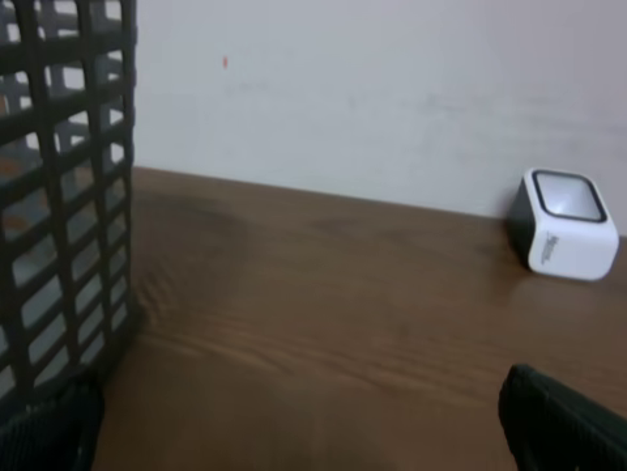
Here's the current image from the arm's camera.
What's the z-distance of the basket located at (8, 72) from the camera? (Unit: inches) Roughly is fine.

approx. 6in

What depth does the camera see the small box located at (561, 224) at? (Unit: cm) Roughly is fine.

approx. 45cm

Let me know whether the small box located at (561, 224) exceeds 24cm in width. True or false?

false

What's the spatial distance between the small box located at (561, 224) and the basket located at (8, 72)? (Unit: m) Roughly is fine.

approx. 0.49m

